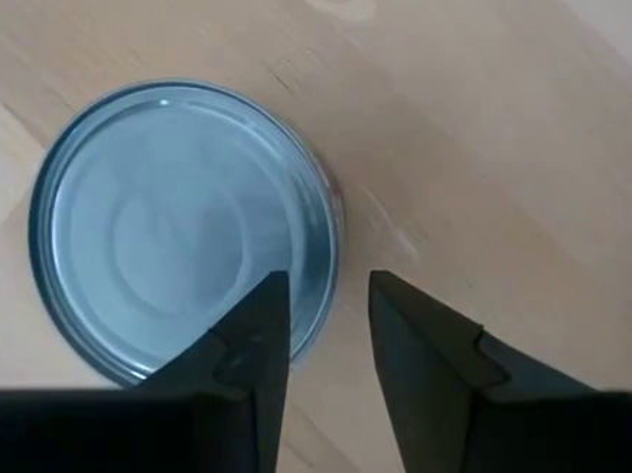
From the wrist cam's point of view, where is the silver-topped tin at column 182, row 228 relative to the gripper's aim, horizontally and vertically (cm)?
4.1 centimeters left / 0.4 centimeters up
How far ahead of your fingertips is the silver-topped tin at column 182, row 228, counting only the way the gripper faces (cm)?
about 2.9 centimeters
